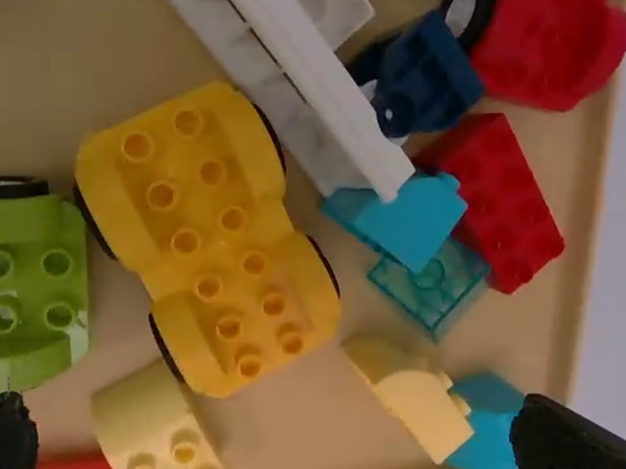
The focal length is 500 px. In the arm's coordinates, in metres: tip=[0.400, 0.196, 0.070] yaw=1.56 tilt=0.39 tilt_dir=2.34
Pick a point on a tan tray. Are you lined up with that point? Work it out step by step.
Tan tray: at (13, 70)
Going straight down, the gripper lands at: (207, 310)
Gap right in the image ≈ -0.055 m
Gap up in the image ≈ 0.075 m
Image right, in the arm's axes = (cos(yaw), sin(yaw)) = (cos(1.56), sin(1.56)) = (0.011, 1.000)
Image up, in the arm's axes = (-sin(yaw), cos(yaw)) = (-1.000, 0.011)
Move = gap right × image right + gap up × image up = -0.055 × (0.011, 1.000) + 0.075 × (-1.000, 0.011) = (-0.076, -0.054) m
Target = tip + move = (0.400, 0.196) + (-0.076, -0.054) = (0.324, 0.142) m
Length of the move = √((-0.076)² + (-0.054)²) = 0.093 m
Lined up (within 0.02 m)? 0.093 ≥ 0.02, so no
